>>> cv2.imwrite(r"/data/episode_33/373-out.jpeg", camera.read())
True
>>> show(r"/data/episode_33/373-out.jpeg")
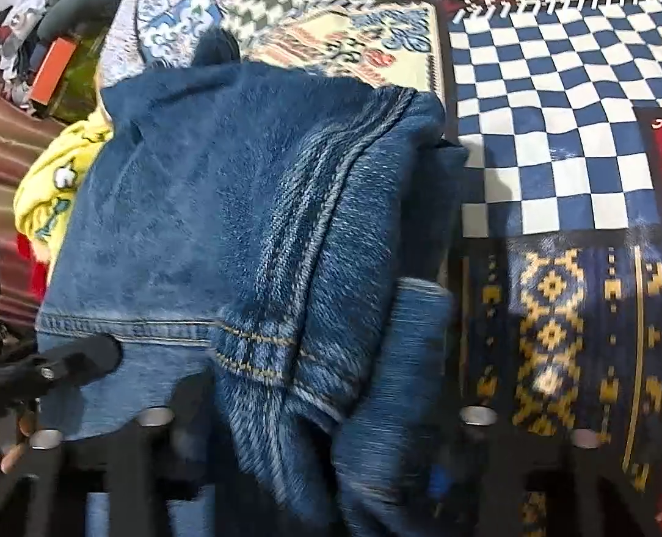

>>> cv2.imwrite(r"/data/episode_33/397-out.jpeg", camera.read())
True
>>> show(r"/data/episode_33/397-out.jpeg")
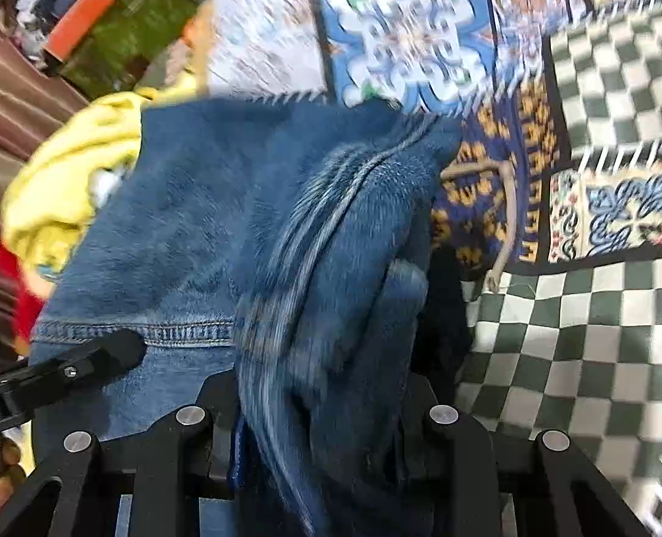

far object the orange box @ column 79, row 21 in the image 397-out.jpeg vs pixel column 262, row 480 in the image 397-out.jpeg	The orange box @ column 79, row 21 in the image 397-out.jpeg.
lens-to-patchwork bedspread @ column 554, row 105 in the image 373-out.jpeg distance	0.126 m.
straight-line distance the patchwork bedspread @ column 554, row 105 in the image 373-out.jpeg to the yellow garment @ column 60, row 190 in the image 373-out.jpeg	0.581 m.
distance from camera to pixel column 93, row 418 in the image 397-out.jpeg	0.126 m.
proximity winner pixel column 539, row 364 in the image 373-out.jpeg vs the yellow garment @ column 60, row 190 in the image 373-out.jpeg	Pixel column 539, row 364 in the image 373-out.jpeg.
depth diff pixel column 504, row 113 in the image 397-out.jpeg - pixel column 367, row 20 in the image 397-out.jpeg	-0.051 m.
